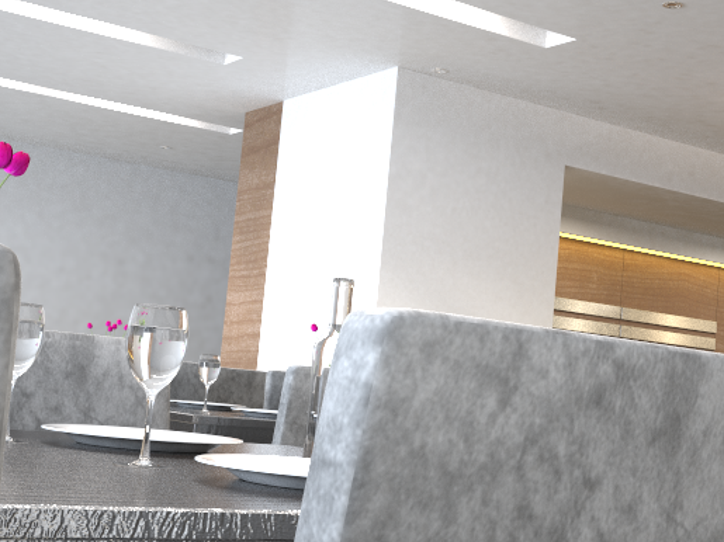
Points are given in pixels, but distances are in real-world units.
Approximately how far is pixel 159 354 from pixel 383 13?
4.99 meters

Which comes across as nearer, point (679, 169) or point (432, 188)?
point (432, 188)

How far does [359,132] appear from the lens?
705 cm

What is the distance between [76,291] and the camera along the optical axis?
1048cm

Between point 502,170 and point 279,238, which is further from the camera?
point 279,238

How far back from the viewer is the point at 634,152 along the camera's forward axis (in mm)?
7743

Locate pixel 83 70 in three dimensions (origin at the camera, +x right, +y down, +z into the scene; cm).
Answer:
(-168, -121, 760)

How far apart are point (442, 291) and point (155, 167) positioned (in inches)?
184

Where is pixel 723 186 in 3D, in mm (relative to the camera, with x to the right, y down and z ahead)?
(2401, -565, 8175)

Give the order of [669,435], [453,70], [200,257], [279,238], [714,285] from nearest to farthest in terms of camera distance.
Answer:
[669,435] < [453,70] < [279,238] < [714,285] < [200,257]

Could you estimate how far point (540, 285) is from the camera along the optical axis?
7.29 m

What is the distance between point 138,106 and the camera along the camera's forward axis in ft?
27.7

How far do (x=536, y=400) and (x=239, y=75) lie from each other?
679 cm

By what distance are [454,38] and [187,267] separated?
5371 millimetres

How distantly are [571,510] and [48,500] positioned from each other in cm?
31

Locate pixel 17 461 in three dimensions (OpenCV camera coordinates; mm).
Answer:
(-278, 154, 1015)

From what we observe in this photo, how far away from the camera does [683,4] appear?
5.33 metres

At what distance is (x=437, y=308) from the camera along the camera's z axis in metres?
6.89

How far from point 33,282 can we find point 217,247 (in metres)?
1.69

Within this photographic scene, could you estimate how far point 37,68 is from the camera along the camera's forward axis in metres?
7.65

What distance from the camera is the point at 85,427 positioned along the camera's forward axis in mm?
1416

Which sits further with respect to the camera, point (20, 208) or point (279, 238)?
point (20, 208)

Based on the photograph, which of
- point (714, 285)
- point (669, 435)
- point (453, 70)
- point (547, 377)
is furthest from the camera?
point (714, 285)
